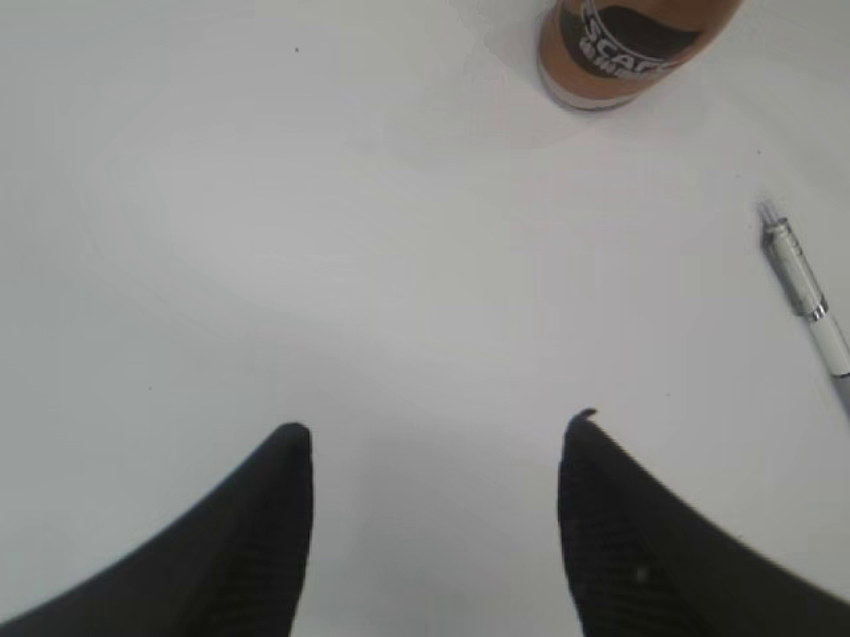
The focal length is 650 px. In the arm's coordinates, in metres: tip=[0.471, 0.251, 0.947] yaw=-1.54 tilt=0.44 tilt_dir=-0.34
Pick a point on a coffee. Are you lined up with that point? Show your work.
Coffee: pixel (624, 52)
Going straight down, the gripper lands at: (366, 380)
Error right in the image ≈ 0.093 m
Error up in the image ≈ 0.132 m
Image right, in the arm's axes = (cos(yaw), sin(yaw)) = (cos(-1.54), sin(-1.54)) = (0.031, -1.000)
Image up, in the arm's axes = (-sin(yaw), cos(yaw)) = (1.000, 0.031)
Move = error right * image right + error up * image up = 0.093 * (0.031, -1.000) + 0.132 * (1.000, 0.031) = (0.135, -0.089) m
Goal = tip + move = (0.471, 0.251) + (0.135, -0.089) = (0.606, 0.162) m
Distance to move = sqrt(0.135^2 + (-0.089)^2) = 0.162 m
Lined up (within 0.02 m)? 0.162 >= 0.02, so no
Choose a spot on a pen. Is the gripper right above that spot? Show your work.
Pen: pixel (804, 285)
Going straight down, the gripper lands at: (366, 380)
Error right in the image ≈ 0.216 m
Error up in the image ≈ 0.046 m
Image right, in the arm's axes = (cos(yaw), sin(yaw)) = (cos(-1.54), sin(-1.54)) = (0.031, -1.000)
Image up, in the arm's axes = (-sin(yaw), cos(yaw)) = (1.000, 0.031)
Move = error right * image right + error up * image up = 0.216 * (0.031, -1.000) + 0.046 * (1.000, 0.031) = (0.053, -0.215) m
Goal = tip + move = (0.471, 0.251) + (0.053, -0.215) = (0.524, 0.036) m
Distance to move = sqrt(0.053^2 + (-0.215)^2) = 0.221 m
Lined up (within 0.02 m)? 0.221 >= 0.02, so no
